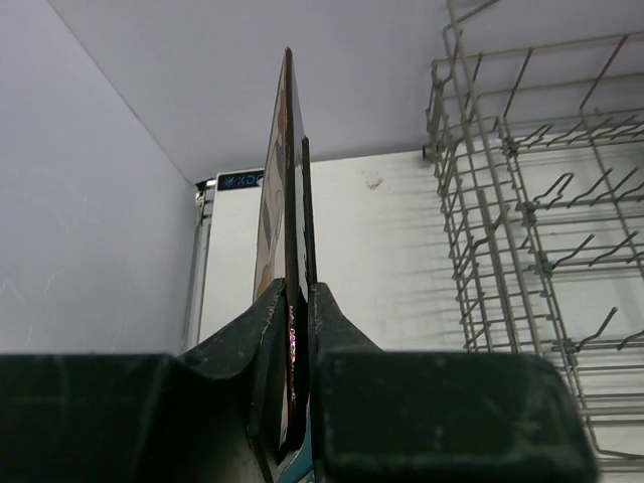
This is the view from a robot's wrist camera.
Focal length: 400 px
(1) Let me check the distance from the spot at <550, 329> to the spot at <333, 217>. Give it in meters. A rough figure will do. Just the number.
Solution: 0.33
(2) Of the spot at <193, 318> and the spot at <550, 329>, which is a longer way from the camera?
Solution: spot at <193, 318>
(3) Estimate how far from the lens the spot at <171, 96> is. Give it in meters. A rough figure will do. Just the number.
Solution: 0.53
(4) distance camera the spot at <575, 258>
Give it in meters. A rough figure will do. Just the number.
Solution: 0.51
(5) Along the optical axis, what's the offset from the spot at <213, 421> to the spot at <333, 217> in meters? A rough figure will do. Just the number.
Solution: 0.56
